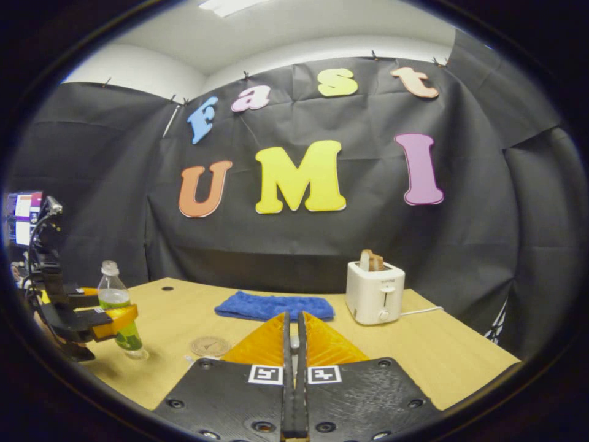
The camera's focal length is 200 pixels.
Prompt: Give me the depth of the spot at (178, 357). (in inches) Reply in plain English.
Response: From where the picture was taken, the spot at (178, 357) is about 9.9 inches away.

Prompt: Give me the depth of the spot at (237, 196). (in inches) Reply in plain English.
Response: From where the picture was taken, the spot at (237, 196) is about 31.0 inches away.

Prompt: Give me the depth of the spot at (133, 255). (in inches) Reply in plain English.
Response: From where the picture was taken, the spot at (133, 255) is about 31.2 inches away.

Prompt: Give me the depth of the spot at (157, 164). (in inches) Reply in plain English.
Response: From where the picture was taken, the spot at (157, 164) is about 39.0 inches away.

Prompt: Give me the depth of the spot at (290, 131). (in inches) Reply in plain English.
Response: From where the picture was taken, the spot at (290, 131) is about 30.8 inches away.

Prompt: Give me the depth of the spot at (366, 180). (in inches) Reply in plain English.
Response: From where the picture was taken, the spot at (366, 180) is about 25.4 inches away.

